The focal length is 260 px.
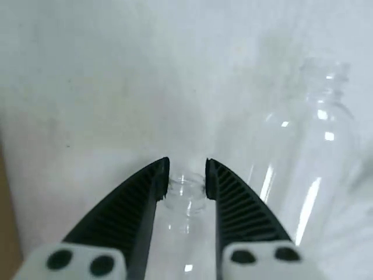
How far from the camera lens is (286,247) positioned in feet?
0.263

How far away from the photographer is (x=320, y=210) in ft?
0.509

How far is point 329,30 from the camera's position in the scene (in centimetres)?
13.8

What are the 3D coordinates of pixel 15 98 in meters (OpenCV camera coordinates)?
(-0.089, -0.021, 0.133)

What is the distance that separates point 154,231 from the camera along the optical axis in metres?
0.152

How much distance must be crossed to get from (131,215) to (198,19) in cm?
9.9

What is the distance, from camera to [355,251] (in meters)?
0.162

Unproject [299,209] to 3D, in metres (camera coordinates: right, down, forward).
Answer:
(0.063, 0.041, 0.154)

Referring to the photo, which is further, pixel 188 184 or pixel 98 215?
pixel 188 184

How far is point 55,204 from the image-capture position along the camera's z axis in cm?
14.4

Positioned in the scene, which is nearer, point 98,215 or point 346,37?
point 98,215

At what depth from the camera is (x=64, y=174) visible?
0.142 m

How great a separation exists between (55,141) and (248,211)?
10.4 centimetres

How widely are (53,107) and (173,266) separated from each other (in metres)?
0.112

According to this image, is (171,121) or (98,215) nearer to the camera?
(98,215)

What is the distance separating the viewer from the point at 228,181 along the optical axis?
119mm

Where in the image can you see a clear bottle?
[187, 192]

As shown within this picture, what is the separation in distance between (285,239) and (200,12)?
11.1 cm
